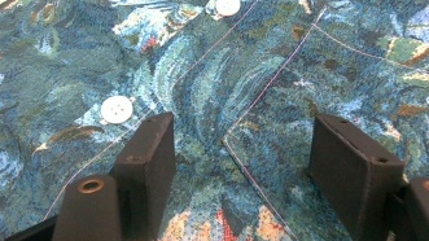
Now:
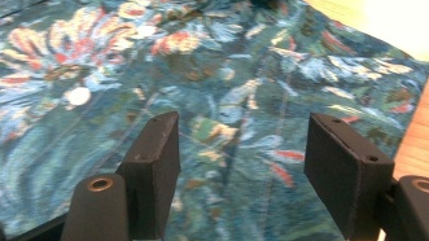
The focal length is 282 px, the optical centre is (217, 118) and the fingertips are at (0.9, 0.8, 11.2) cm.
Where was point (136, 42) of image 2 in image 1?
out of view
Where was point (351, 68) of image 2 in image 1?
out of view
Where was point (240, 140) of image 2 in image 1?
out of view
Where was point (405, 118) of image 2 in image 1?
out of view
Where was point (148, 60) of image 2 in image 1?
out of view
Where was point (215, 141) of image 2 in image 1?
[425, 63]
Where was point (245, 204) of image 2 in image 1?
out of view
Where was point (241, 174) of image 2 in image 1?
out of view
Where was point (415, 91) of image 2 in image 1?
out of view
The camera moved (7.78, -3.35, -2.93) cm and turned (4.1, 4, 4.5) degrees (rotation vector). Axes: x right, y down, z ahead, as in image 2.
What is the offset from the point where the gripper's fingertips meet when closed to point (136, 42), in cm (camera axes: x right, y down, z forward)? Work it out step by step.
Match in image 1: out of view, so can't triangulate
Depth by eye: about 20.3 cm
Right of the camera = (x - centre x) * depth / focal length = (136 - 217) * 20.3 / 282 = -5.8 cm
Down from the camera = (y - centre y) * depth / focal length = (42 - 118) * 20.3 / 282 = -5.5 cm
From the fingertips = (right, down, depth) - fingertips = (-5.8, -5.5, 20.3) - (0.9, 0.8, 11.2) = (-6.7, -6.3, 9.1) cm
Is that point where the fingertips would close? no
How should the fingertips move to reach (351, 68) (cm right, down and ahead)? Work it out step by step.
Match in image 1: out of view, so can't triangulate
Depth by eye: about 17.6 cm
Right of the camera = (x - centre x) * depth / focal length = (351 - 217) * 17.6 / 282 = 8.4 cm
Down from the camera = (y - centre y) * depth / focal length = (68 - 118) * 17.6 / 282 = -3.1 cm
From the fingertips = (right, down, depth) - fingertips = (8.4, -3.1, 17.6) - (0.9, 0.8, 11.2) = (7.5, -3.9, 6.4) cm
Is that point where the fingertips would close? no
